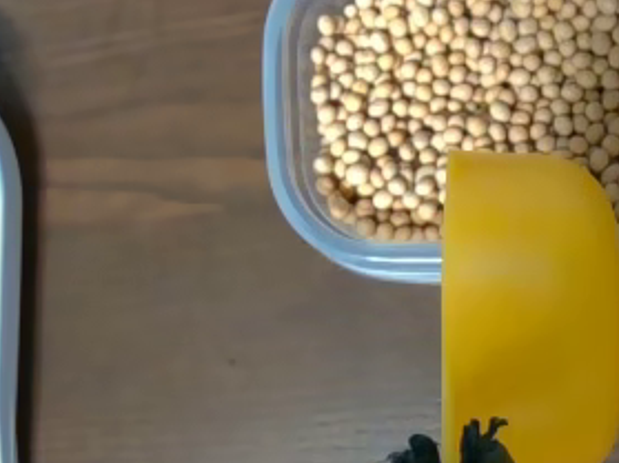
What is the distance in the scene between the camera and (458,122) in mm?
238

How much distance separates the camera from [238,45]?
1.078 feet

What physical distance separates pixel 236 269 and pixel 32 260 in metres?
0.101

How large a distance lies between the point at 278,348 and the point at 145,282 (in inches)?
2.72

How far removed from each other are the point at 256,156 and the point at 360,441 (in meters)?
0.128

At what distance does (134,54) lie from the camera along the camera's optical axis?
1.140 ft

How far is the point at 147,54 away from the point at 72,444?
17.7 cm

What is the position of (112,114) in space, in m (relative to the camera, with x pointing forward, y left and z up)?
(0.347, 0.087, 0.053)

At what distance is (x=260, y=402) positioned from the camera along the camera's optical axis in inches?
11.94

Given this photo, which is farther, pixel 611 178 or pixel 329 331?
pixel 329 331

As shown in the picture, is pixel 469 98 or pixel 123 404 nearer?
pixel 469 98

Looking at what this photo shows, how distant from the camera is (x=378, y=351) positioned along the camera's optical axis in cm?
28.8

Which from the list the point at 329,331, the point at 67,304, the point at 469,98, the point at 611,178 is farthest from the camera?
the point at 67,304

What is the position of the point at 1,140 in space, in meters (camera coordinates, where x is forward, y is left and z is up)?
(0.346, 0.134, 0.040)

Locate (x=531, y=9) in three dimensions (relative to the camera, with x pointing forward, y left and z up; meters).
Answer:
(0.235, -0.075, 0.075)

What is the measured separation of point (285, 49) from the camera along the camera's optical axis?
24.2cm

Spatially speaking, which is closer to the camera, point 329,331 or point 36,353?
point 329,331

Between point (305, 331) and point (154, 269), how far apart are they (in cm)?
7.5

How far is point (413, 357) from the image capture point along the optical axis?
283 mm

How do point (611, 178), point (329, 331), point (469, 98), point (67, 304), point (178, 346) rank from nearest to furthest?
point (611, 178) → point (469, 98) → point (329, 331) → point (178, 346) → point (67, 304)

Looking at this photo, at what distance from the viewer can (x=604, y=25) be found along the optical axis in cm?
22.4

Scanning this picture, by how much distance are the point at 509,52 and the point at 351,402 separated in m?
0.148

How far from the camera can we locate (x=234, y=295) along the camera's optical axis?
12.35 inches
